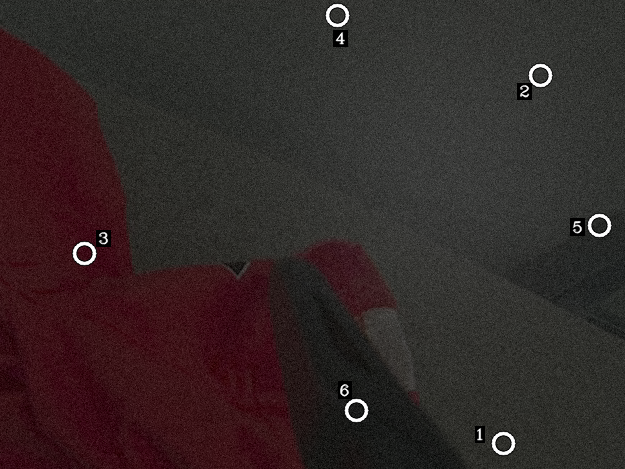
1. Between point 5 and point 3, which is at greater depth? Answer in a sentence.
Of point 5 and point 3, the camera is farther from point 5.
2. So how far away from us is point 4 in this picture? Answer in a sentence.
In camera coordinates, point 4 has a depth of 21.2in.
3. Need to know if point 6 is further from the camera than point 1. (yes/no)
no
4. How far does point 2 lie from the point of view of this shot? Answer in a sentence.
The distance from the camera to point 2 is 22.5in.
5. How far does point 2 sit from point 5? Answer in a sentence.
A straight line from point 5 to point 2 would be 7.3in long.
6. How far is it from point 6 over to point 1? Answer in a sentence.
Point 1 lies at a distance from point 6 of about 9.6in.
